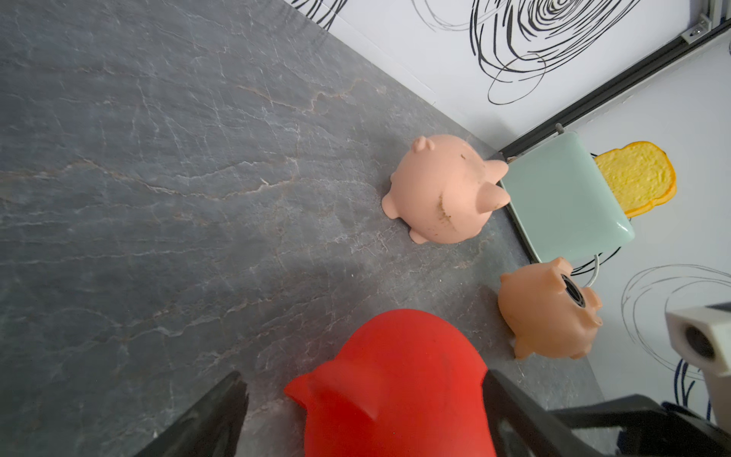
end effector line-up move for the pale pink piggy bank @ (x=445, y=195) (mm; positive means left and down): -80, -5
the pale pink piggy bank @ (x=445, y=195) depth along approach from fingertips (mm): 173
